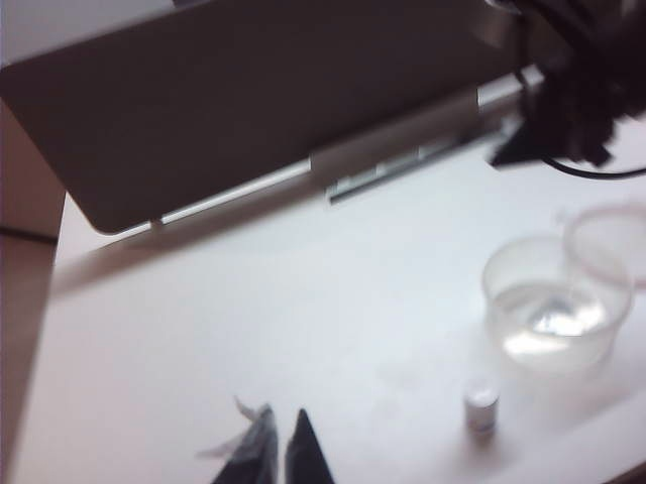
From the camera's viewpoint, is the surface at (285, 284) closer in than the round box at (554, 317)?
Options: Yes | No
No
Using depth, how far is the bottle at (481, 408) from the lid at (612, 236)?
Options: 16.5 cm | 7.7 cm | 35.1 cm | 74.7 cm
35.1 cm
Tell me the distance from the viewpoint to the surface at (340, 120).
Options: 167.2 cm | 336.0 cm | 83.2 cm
83.2 cm
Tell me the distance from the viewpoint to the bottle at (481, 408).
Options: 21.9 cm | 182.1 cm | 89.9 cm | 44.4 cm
44.4 cm
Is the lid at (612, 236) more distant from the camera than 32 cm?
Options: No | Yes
Yes
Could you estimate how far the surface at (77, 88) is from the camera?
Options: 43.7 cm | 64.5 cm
64.5 cm
